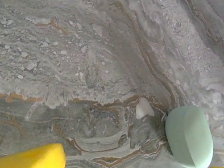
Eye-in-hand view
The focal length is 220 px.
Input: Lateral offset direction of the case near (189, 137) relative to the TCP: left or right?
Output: Right.
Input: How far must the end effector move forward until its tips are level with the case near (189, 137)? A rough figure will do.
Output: Around 0.08 meters.
